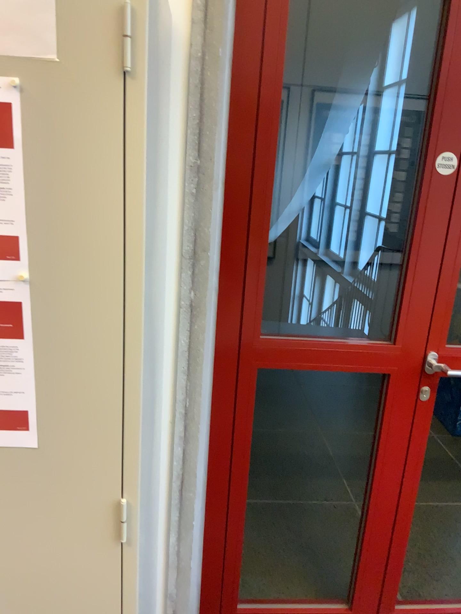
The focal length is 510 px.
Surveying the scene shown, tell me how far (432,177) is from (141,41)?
0.91 m

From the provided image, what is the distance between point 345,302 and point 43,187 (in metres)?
3.79

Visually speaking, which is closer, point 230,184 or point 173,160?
point 173,160

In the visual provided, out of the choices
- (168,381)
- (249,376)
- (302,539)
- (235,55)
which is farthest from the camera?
(302,539)

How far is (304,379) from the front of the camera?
12.6 feet

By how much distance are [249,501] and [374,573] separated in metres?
0.83

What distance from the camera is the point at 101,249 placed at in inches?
31.6

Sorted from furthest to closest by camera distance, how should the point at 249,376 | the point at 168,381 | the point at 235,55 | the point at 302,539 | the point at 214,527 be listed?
the point at 302,539 > the point at 214,527 > the point at 249,376 > the point at 168,381 > the point at 235,55

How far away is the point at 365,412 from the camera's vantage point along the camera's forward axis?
11.4 ft

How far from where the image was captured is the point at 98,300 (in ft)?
2.70

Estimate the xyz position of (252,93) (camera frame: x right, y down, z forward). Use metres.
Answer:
(0.06, -0.53, 1.31)

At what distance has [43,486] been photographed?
3.01ft

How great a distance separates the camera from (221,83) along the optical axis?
1271 mm

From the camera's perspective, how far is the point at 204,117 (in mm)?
1258

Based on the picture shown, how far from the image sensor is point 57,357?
0.85 meters

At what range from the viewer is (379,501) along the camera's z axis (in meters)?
1.69

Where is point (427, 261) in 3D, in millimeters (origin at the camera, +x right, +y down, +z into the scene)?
(549, -108, 1419)

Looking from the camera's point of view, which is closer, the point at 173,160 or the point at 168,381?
the point at 173,160

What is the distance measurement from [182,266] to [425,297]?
0.69 meters

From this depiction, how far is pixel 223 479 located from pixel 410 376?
0.66 meters

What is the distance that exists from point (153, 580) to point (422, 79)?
169cm

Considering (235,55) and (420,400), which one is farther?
(420,400)

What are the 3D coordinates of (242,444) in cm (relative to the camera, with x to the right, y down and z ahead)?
(4, 45, 160)
